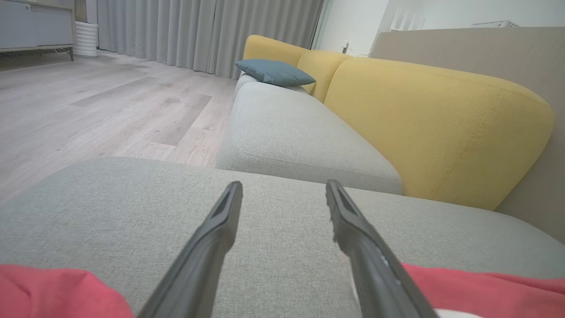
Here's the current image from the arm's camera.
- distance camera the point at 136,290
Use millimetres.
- 175mm
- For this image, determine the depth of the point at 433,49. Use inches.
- 42.6in
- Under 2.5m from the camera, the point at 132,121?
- yes
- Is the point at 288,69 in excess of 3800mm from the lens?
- no
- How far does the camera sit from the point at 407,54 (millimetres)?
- 1270mm
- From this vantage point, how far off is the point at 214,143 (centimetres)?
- 127.8cm
